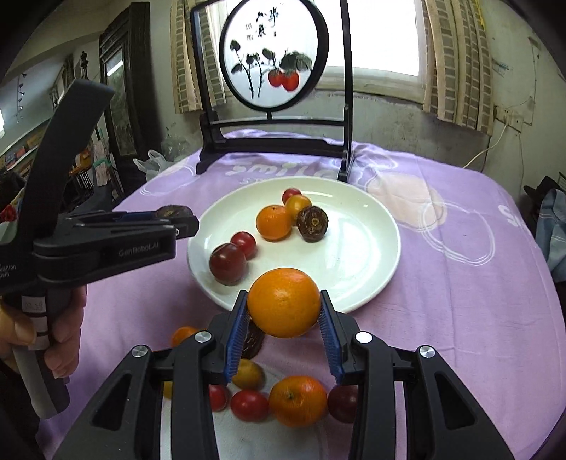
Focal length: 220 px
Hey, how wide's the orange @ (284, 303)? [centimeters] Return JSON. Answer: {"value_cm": 3.8}
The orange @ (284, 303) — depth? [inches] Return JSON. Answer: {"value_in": 3.9}
